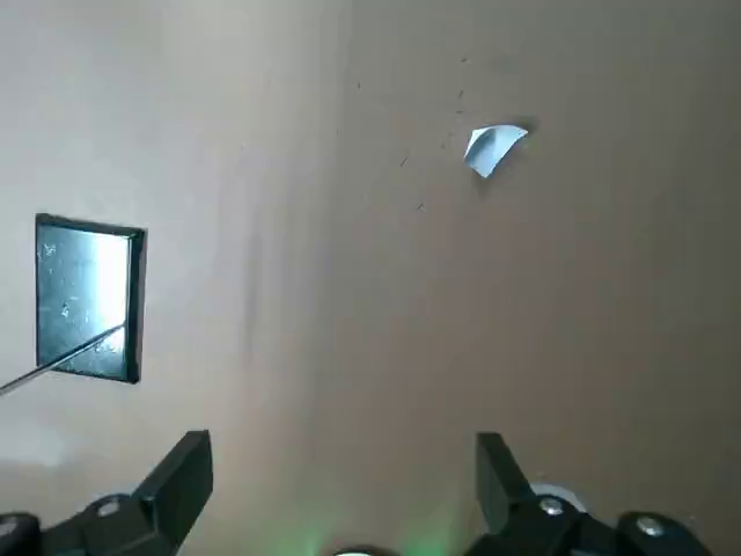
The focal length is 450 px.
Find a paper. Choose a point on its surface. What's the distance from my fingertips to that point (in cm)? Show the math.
Where the fingertips would meet: at (347, 437), depth ≈ 15.6 cm
Paper: at (492, 141), depth ≈ 52.3 cm
Ahead = object depth - fingertip depth = 52.3 - 15.6 = 36.7 cm
Right of the fingertips ≈ 15.0 cm
Down from the fingertips ≈ -21.6 cm
Straight-line distance = √(ahead² + right² + down²) = √(36.7² + 15.0² + (-21.6)²) = 45.1 cm
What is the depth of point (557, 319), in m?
0.571
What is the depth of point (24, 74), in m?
0.520
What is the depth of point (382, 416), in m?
0.606
